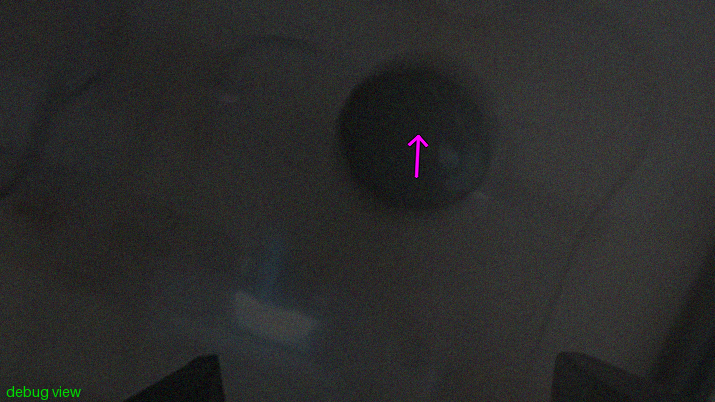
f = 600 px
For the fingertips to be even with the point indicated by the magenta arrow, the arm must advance 8 centimetres.
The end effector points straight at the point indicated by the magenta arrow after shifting 1 centimetre to the right and 4 centimetres up.
